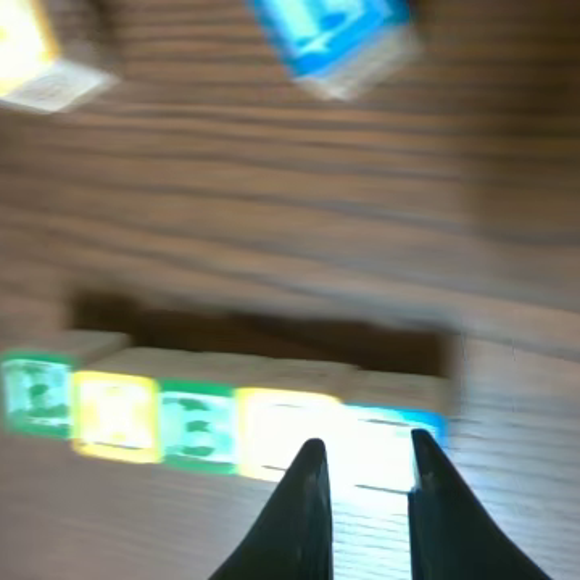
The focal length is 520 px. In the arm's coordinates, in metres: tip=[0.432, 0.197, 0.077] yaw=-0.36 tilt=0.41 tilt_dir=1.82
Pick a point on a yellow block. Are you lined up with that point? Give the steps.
Yellow block: pixel (116, 434)
Where the gripper would land: (405, 382)
Offset right in the picture ≈ -0.095 m
Offset up in the picture ≈ -0.021 m
Picture right, in the arm's axes = (cos(yaw), sin(yaw)) = (cos(-0.36), sin(-0.36)) = (0.936, -0.352)
Picture up, in the arm's axes = (-sin(yaw), cos(yaw)) = (0.352, 0.936)
Move = offset right × picture right + offset up × picture up = -0.095 × (0.936, -0.352) + (-0.021) × (0.352, 0.936) = (-0.096, 0.014) m
New position = tip + move = (0.432, 0.197) + (-0.096, 0.014) = (0.336, 0.211) m
Distance to move = √((-0.096)² + 0.014²) = 0.097 m
Lined up (within 0.02 m)? 0.097 ≥ 0.02, so no
